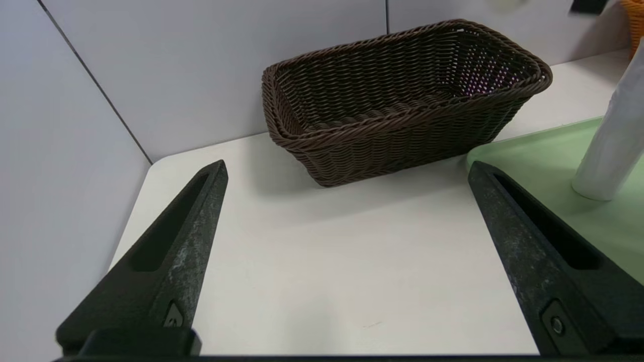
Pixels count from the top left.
what is distance of the dark basket at column 402, row 100 to the camera
No need to be exact.
0.49 m.
how far is it the spot at column 190, row 228 to the dark basket at column 402, row 100
No need to be exact.
0.46 m.
ok so the spot at column 608, row 241 and the spot at column 588, row 128, which one is further away from the camera in this shot
The spot at column 588, row 128.
What is the depth value of the spot at column 493, row 155? No need to be exact.
0.38 m.
How much distance lies between the spot at column 588, row 128 and the spot at column 600, row 274, point to point? No need to be exact.
0.41 m.
How far are the spot at column 493, row 155 and the spot at column 608, row 241 from each other? No need to be exact.
0.14 m.
